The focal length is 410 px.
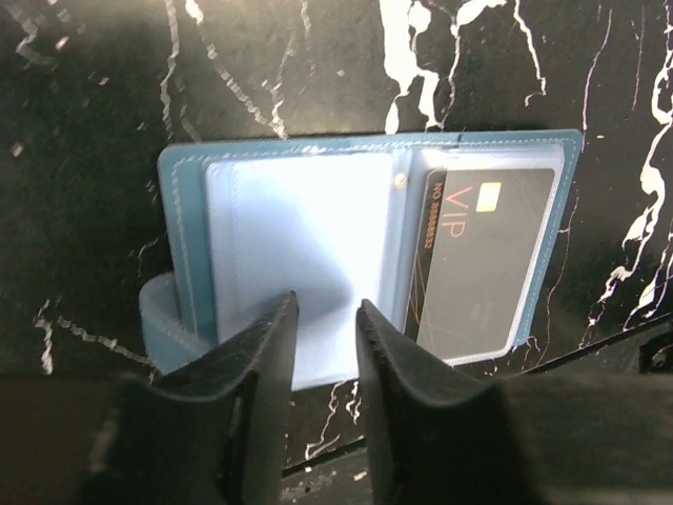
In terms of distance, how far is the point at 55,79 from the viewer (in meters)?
0.102

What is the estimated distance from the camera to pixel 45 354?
0.131 meters

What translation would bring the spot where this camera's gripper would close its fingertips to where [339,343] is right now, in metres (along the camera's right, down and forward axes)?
(0.006, 0.018, 0.023)

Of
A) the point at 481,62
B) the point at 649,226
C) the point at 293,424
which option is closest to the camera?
the point at 481,62

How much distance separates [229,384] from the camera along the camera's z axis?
0.073m

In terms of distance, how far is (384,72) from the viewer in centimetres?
13.2

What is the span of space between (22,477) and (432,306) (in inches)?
6.11

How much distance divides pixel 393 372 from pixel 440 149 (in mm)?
93

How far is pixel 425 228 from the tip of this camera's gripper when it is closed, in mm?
47

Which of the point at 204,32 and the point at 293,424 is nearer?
the point at 204,32

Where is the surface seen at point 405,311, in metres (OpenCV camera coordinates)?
(0.031, 0.023, 0.170)

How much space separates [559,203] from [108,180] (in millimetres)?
184

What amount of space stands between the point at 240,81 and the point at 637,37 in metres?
0.161

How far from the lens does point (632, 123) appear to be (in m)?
0.184

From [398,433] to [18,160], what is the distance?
0.113 metres

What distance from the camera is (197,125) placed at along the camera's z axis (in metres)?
0.118

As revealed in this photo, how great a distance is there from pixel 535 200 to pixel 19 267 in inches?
7.01

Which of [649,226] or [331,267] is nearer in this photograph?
[331,267]

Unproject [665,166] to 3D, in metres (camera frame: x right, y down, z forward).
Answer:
(0.170, -0.045, 0.206)

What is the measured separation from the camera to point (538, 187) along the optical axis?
0.522ft

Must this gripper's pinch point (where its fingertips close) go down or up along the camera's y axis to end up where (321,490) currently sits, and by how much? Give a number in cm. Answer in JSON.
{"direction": "down", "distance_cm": 10.8}

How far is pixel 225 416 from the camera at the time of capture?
0.199 feet

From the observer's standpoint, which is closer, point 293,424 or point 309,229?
point 309,229

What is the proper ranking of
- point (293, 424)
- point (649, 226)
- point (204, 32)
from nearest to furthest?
point (204, 32)
point (293, 424)
point (649, 226)

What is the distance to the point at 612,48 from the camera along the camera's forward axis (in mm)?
162

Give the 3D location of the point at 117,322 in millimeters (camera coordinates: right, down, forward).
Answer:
(-70, 22, 135)

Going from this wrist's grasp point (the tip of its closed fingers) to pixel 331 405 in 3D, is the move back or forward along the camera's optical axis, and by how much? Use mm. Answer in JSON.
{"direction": "forward", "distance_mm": 41}
